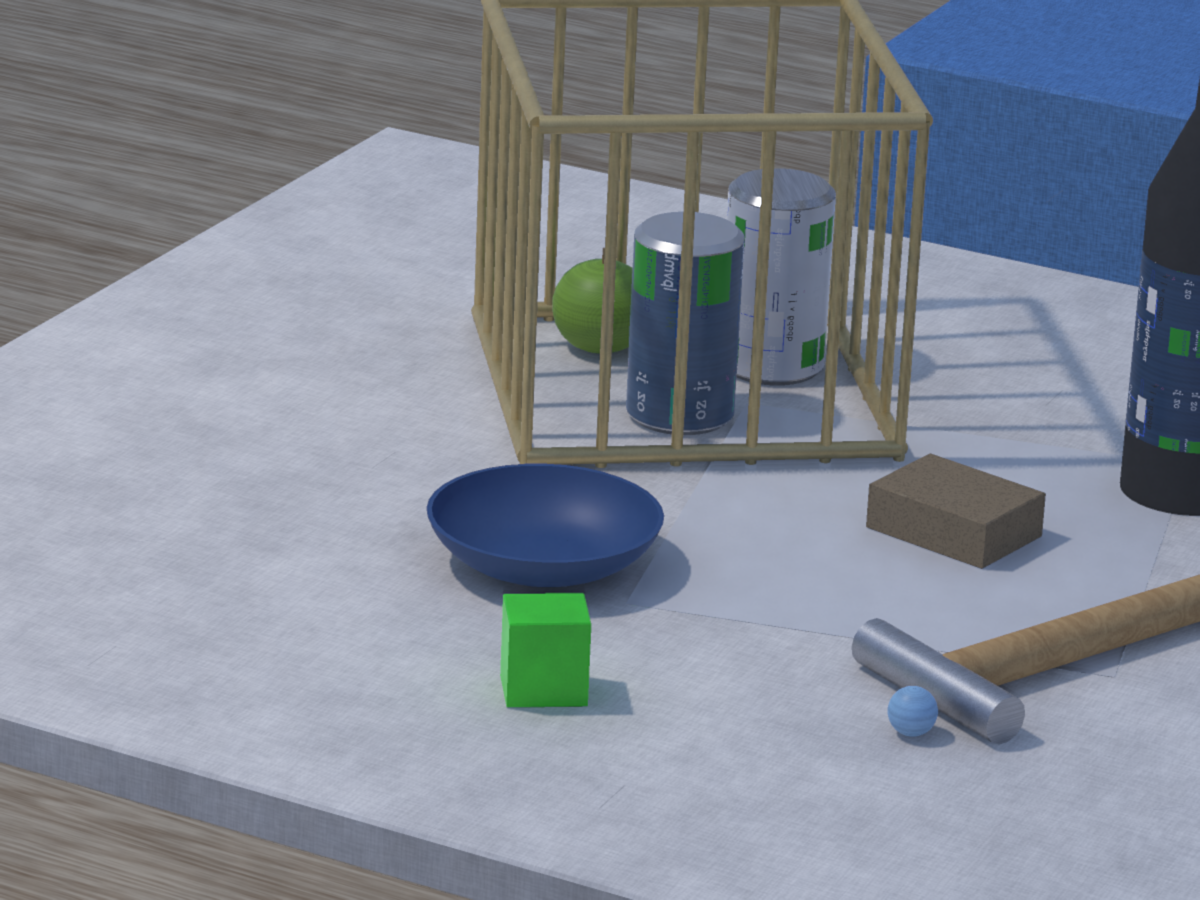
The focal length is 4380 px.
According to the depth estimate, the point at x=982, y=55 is 4.29 metres from the camera.
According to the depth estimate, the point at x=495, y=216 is 2.71 metres from the camera.
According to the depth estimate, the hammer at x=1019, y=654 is 2.34 metres from the camera.
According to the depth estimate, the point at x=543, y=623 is 2.28 metres from the camera.
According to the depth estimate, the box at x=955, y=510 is 2.48 metres from the camera.
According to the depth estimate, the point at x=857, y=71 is 2.71 metres from the camera.
